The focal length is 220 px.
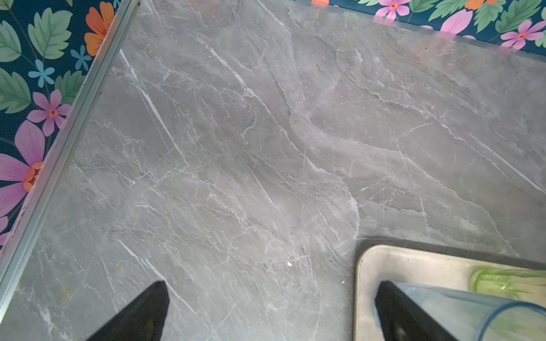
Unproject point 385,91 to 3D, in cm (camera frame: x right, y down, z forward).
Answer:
(18.2, -11.9, 34.9)

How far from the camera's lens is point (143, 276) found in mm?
253

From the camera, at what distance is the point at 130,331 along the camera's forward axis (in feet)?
0.23

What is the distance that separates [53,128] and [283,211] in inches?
14.51

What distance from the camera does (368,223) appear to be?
0.953 ft

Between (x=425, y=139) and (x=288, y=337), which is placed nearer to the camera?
(x=288, y=337)

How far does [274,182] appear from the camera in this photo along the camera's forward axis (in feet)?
0.97

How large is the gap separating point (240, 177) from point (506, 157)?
411mm

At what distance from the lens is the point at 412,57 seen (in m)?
0.37

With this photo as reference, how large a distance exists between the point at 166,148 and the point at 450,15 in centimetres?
53.1

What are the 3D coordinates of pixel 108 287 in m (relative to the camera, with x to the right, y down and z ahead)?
(-0.188, 0.125, 0.248)

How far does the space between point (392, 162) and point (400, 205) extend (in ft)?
0.19

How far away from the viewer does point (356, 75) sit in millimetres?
353

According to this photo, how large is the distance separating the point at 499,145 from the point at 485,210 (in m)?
0.11

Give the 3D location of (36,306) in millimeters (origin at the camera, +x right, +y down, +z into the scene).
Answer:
(-260, 140, 237)

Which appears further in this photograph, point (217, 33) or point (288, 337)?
point (217, 33)

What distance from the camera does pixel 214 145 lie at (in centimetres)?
30.3

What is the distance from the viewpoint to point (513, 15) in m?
0.37

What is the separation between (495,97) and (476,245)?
0.24m

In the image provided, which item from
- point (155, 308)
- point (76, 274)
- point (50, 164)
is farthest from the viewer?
point (50, 164)

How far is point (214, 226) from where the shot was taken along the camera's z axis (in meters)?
0.27

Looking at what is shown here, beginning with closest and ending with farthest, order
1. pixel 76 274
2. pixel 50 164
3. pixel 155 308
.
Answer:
pixel 155 308 → pixel 76 274 → pixel 50 164

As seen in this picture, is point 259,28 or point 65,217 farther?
point 259,28
